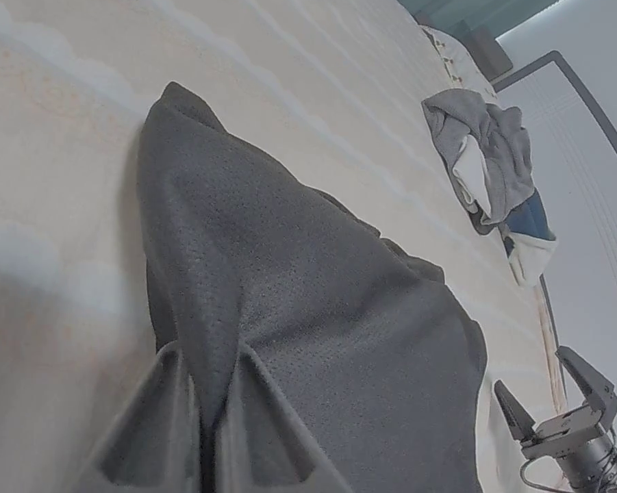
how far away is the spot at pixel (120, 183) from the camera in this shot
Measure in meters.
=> About 0.108 m.
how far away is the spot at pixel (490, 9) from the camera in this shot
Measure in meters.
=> About 1.470 m.
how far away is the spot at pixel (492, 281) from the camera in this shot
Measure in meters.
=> About 0.562 m.
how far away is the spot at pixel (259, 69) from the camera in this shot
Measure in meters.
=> About 0.203 m.
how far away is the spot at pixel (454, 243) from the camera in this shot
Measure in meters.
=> About 0.433 m.
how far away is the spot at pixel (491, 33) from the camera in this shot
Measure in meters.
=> About 1.582 m.
